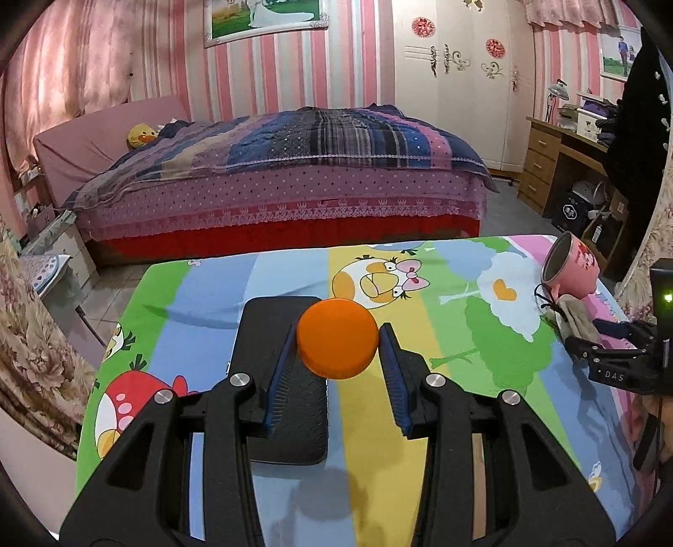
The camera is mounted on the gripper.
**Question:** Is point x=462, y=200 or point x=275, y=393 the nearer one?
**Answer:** point x=275, y=393

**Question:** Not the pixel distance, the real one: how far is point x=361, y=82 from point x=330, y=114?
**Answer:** approx. 118.3 cm

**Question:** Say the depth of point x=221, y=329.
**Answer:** approx. 23.8 cm

